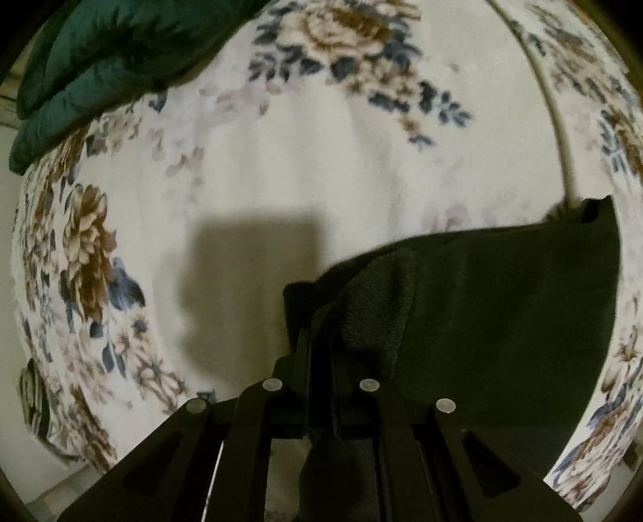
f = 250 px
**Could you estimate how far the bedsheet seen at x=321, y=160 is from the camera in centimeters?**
13 cm.

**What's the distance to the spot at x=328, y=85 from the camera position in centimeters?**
13 cm.

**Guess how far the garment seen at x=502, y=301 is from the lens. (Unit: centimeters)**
12 cm.

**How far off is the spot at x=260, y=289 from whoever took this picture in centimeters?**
14 cm.

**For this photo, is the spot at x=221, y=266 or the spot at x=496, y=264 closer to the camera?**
The spot at x=496, y=264.

